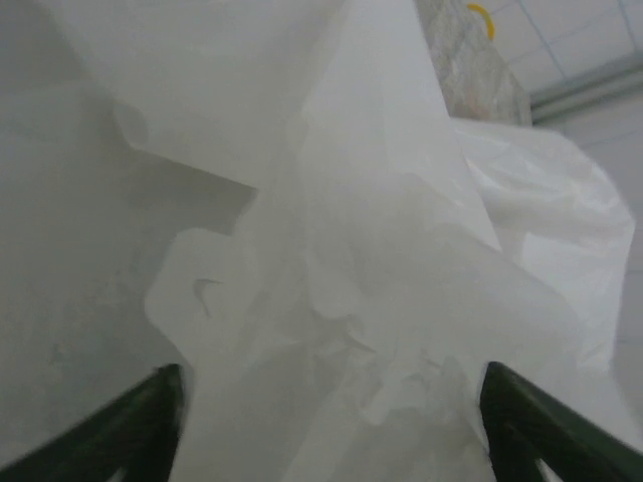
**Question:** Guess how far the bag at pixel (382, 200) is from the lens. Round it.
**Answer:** Around 0.22 metres.

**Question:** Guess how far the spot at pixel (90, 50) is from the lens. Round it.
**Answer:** Around 0.12 metres.

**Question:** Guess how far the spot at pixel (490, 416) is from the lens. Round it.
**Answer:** Around 0.09 metres.

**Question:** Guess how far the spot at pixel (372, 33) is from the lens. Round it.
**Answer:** Around 0.24 metres.

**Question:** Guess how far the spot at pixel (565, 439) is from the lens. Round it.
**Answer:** Around 0.07 metres.

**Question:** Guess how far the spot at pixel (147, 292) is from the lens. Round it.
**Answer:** Around 0.12 metres.

